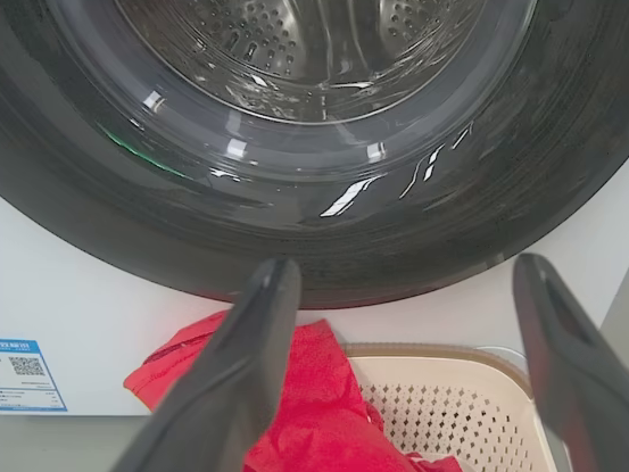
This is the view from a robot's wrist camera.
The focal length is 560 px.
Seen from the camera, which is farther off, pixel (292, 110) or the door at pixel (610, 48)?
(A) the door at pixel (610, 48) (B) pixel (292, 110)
B
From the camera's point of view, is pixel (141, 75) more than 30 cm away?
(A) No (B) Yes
B
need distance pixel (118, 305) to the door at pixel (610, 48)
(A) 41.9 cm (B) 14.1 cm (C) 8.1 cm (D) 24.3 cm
A
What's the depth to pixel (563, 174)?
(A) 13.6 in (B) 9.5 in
A
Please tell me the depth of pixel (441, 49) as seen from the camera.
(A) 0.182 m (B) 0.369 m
B
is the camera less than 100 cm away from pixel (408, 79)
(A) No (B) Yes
B
